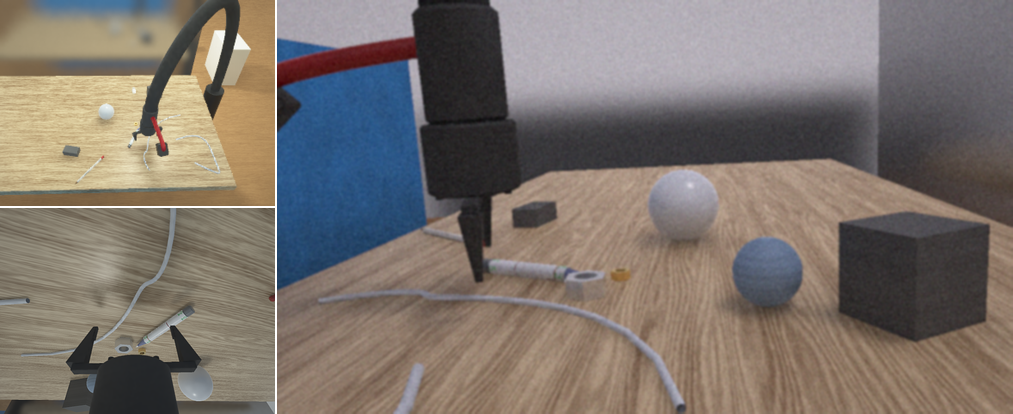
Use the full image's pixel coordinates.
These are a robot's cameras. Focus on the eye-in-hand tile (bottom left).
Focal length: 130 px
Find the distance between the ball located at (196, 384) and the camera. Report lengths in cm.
Roughly 23.8 centimetres from the viewpoint.
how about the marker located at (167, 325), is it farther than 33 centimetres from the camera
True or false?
false
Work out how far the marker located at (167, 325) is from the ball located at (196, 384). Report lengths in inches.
5.8 inches or so.
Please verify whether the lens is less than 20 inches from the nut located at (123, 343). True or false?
true
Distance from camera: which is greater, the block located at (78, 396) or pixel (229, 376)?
Pixel (229, 376) is the more distant one.
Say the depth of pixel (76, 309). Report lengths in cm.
16.1 centimetres.
